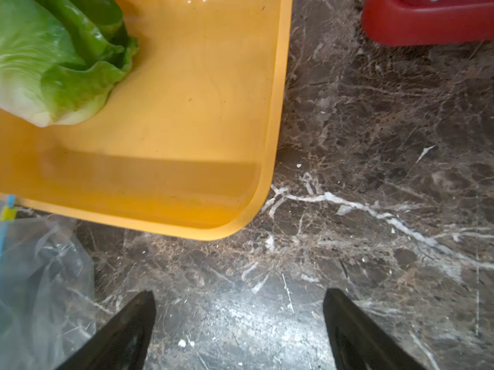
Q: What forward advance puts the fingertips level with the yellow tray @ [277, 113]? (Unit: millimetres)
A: about 80 mm
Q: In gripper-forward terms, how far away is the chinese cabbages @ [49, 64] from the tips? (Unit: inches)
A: about 5.9 in
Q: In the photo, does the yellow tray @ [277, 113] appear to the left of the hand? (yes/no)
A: no
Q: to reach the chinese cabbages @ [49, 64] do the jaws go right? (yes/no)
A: no
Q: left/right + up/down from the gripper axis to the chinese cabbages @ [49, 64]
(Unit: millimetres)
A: 175 mm to the left, then 95 mm up
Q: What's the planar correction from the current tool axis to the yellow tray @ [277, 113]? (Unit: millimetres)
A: 24 mm to the right, then 66 mm up
